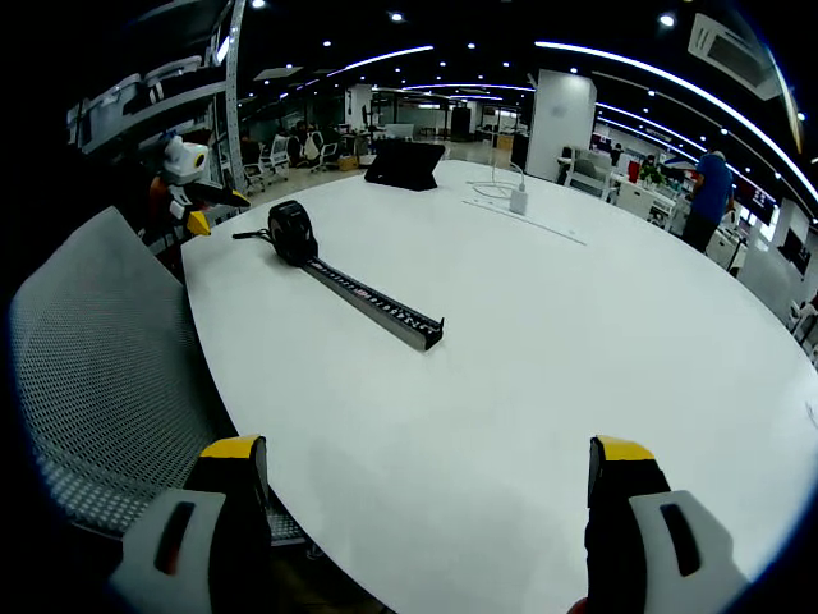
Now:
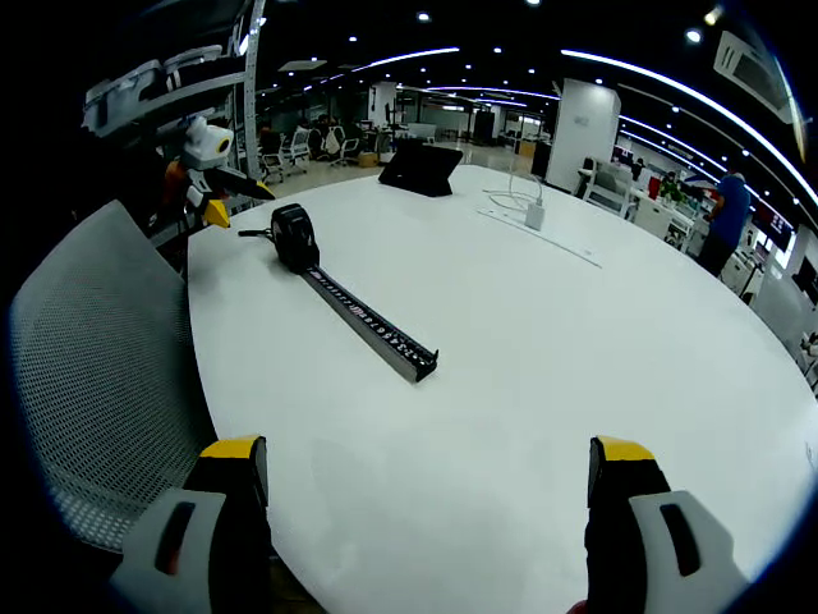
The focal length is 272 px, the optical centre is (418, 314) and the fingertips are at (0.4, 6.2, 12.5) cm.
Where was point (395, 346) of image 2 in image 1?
[402, 319]
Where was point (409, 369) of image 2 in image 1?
[418, 339]
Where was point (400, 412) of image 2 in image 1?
[409, 388]
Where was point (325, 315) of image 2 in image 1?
[329, 301]
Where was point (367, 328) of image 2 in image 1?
[372, 307]
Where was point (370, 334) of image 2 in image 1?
[375, 312]
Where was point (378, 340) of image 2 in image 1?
[385, 317]
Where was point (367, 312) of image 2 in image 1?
[371, 293]
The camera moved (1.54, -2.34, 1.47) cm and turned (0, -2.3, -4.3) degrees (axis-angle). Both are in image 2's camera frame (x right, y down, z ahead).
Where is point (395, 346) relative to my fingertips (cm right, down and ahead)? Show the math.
Match in image 1: (402, 319)
Lens distortion: small
With the camera's turn undone = (402, 319) rotated by (0, 2.3, 4.3) degrees = (413, 318)
Disparity in y = 318 - 346 = -28 px
Pixels from centre = 318 - 314 = 4 px
Depth = (focal length * move down - pixels from centre * move ahead) / disparity = (272 * (-2.34) - 4 * 1.47) / (-28) = (-636.48 - 5.88) / (-28) = -642.36 / (-28) = 22.9 cm
Right of the camera = (x - centre x) * depth / focal length = (395 - 418) * 22.9 / 272 = -1.9 cm
Down from the camera = (y - centre y) * depth / focal length = (346 - 314) * 22.9 / 272 = 2.7 cm
From the fingertips = (right, down, depth) - fingertips = (-1.9, 2.7, 22.9) - (0.4, 6.2, 12.5) = (-2.3, -3.5, 10.4) cm
Would the fingertips close on that exact spot? no
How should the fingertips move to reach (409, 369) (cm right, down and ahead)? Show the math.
Match in image 1: (418, 339)
Lens distortion: small
With the camera's turn undone = (418, 339) rotated by (0, 2.3, 4.3) degrees = (427, 339)
Disparity in y = 339 - 369 = -30 px
Pixels from centre = 339 - 314 = 25 px
Depth = (focal length * move down - pixels from centre * move ahead) / disparity = (272 * (-2.34) - 25 * 1.47) / (-30) = (-636.48 - 36.75) / (-30) = -673.23 / (-30) = 22.4 cm
Right of the camera = (x - centre x) * depth / focal length = (409 - 418) * 22.4 / 272 = -0.7 cm
Down from the camera = (y - centre y) * depth / focal length = (369 - 314) * 22.4 / 272 = 4.5 cm
From the fingertips = (right, down, depth) - fingertips = (-0.7, 4.5, 22.4) - (0.4, 6.2, 12.5) = (-1.1, -1.7, 9.9) cm
Would the fingertips close on that exact spot? no
